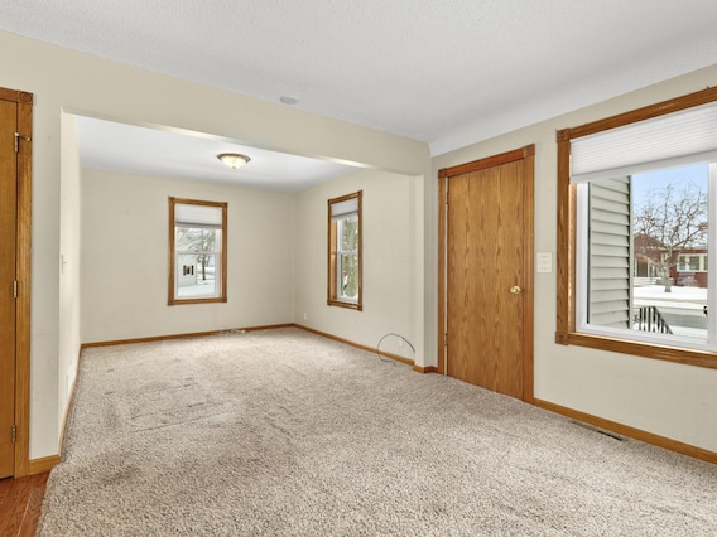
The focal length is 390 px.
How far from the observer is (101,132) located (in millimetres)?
3893

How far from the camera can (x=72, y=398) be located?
11.1ft

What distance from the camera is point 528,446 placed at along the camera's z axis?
2651 mm

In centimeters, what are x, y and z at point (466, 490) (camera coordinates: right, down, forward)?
(58, 120, 212)

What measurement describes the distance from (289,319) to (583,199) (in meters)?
5.39

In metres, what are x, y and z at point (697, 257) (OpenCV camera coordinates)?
(2.30, -0.07, 2.73)

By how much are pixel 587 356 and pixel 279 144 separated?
2994mm

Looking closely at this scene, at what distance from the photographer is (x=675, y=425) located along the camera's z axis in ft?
8.63

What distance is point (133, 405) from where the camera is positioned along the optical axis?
3283mm

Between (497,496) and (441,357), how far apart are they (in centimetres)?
229

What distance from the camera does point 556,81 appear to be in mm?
2951

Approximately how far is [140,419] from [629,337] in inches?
149

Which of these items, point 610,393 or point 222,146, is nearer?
point 610,393

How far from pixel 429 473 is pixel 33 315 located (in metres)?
2.51

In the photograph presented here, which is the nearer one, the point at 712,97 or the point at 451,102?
the point at 712,97

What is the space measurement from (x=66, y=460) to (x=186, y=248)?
14.5ft

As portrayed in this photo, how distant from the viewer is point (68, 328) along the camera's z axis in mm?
3385

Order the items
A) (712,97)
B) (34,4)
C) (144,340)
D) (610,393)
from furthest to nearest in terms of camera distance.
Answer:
(144,340) > (610,393) > (712,97) > (34,4)

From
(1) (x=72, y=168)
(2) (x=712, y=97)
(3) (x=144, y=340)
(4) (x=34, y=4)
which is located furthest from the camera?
(3) (x=144, y=340)

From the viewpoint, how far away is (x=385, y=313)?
5.20 meters

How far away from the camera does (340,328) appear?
238 inches

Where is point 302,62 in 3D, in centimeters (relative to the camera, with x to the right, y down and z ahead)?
(-38, -140, 261)
